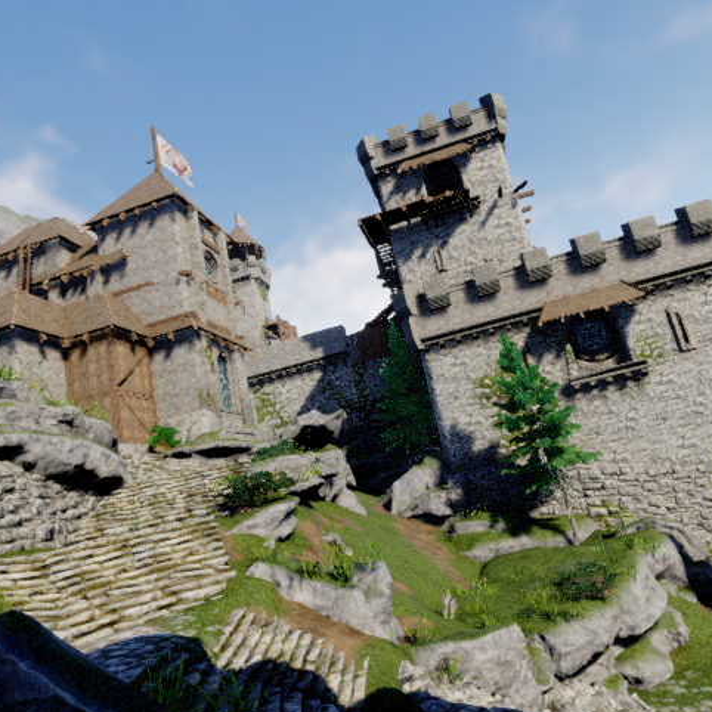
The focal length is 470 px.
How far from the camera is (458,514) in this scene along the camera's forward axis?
24077 millimetres

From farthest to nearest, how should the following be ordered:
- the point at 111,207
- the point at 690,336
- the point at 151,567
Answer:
the point at 111,207 > the point at 690,336 > the point at 151,567

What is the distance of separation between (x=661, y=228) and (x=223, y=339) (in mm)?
27401

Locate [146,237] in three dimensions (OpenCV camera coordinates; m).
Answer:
(-13.36, -7.62, 32.20)

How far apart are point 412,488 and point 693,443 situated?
1519 cm

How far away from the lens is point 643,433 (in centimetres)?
2416

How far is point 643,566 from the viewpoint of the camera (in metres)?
16.0

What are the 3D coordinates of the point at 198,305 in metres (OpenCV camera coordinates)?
(-9.89, -3.18, 31.29)

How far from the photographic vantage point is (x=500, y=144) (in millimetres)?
36042

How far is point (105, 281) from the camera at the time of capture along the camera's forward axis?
32392mm

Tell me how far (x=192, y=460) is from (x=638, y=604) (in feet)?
69.8

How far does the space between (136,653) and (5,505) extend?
820 centimetres

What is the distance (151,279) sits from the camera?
31384mm

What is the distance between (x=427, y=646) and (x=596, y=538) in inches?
553

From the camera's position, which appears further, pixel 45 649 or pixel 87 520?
pixel 87 520

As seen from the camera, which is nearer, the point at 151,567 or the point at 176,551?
the point at 151,567

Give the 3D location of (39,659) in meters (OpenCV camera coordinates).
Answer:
(-3.20, 3.10, 4.96)

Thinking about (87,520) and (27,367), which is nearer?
(87,520)

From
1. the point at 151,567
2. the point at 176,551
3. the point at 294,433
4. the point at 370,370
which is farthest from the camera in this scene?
the point at 370,370

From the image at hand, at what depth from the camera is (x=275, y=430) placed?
44600mm

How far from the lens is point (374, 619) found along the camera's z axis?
11.2m

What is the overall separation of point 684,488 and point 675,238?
1368 cm

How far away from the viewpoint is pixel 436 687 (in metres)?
9.60
